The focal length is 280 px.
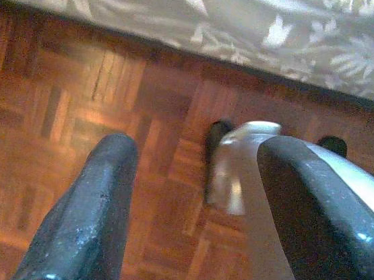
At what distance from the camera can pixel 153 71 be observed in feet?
2.03

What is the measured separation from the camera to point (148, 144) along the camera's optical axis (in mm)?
647

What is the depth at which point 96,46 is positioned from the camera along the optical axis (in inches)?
23.60

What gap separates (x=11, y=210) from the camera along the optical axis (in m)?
0.67

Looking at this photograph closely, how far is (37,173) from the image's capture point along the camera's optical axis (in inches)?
25.70

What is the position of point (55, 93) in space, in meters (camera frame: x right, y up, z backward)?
(-0.307, 0.108, -0.616)

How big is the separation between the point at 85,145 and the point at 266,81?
0.46 m

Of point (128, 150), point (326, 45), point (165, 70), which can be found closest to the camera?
point (128, 150)

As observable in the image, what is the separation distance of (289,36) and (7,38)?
1.953ft

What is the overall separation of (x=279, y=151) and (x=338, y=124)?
0.67 meters

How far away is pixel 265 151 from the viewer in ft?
0.34

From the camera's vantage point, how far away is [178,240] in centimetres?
69.1

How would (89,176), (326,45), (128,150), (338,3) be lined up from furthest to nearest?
(326,45)
(338,3)
(128,150)
(89,176)

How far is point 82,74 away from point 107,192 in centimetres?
61.4

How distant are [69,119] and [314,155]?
0.64 m

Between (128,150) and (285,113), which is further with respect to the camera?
(285,113)

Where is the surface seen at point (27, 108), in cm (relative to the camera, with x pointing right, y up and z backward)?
(-37.6, 7.4, -62.0)

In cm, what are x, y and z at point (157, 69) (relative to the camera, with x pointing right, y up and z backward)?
(-7.0, 16.4, -61.8)

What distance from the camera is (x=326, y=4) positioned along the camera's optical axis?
0.27 meters

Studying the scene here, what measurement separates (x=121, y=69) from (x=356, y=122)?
58.3 cm

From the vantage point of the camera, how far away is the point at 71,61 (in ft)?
1.98

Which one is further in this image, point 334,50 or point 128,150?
point 334,50
